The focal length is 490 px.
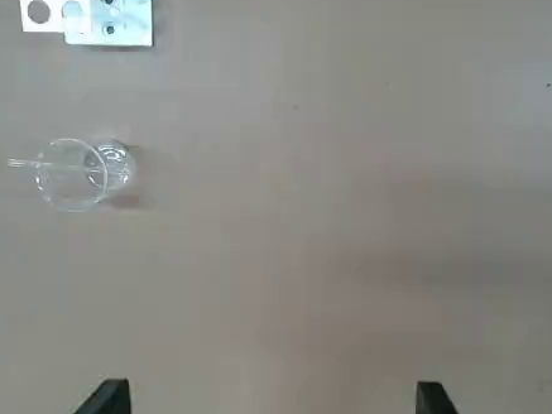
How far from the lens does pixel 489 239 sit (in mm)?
601

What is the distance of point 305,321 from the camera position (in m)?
0.639

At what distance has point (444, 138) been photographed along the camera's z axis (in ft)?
1.920

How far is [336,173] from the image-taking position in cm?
60.3

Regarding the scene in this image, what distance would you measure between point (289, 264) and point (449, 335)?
230 millimetres

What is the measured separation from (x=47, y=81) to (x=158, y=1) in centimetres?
16.7

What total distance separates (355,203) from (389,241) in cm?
6.5

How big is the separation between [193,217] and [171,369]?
0.215m

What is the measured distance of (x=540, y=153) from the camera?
57.9 cm

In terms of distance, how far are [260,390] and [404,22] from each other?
50.4 centimetres

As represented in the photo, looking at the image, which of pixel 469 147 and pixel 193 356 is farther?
pixel 193 356

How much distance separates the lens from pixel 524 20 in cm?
55.5

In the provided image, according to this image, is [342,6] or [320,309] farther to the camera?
[320,309]

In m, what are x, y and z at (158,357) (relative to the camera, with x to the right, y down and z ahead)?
(-0.159, 0.205, 0.664)

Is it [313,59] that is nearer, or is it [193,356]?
[313,59]

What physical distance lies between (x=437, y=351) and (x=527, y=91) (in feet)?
1.133

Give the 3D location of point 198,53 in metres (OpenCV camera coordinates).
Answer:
(-0.090, -0.181, 0.592)

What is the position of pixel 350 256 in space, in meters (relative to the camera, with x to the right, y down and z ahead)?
(0.095, 0.064, 0.619)

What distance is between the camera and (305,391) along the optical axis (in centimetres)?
65.6

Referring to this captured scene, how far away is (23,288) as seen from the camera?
662 mm

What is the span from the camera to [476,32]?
562 millimetres
